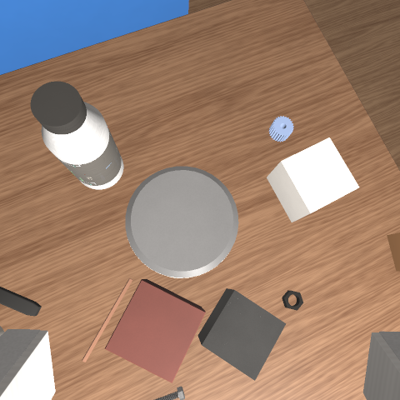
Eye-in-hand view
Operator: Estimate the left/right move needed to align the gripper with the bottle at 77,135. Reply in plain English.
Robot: Lining my fingers up with the bottle at 77,135 takes a sideways move of 0.088 metres to the left.
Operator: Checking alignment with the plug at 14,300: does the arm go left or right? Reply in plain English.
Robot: Relative to my fingers, the plug at 14,300 is on my left.
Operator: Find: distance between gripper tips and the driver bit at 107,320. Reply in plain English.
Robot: The separation between the fingertips and the driver bit at 107,320 measures 0.230 metres.
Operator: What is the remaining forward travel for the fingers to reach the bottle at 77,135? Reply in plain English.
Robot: Ignoring sideways offset, the bottle at 77,135 is ahead of the fingertips along the gripper's axis by 0.146 metres.
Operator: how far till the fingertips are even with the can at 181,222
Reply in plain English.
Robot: The approach-axis offset between the TCP and the can at 181,222 is 0.126 metres.
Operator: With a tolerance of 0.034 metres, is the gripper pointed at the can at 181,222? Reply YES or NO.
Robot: YES
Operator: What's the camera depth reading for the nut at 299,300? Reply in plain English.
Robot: In camera coordinates, the nut at 299,300 has a depth of 0.331 metres.
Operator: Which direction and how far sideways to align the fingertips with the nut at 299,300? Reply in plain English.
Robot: With respect to the gripper tips, the lateral displacement of the nut at 299,300 is 0.080 metres to the right.
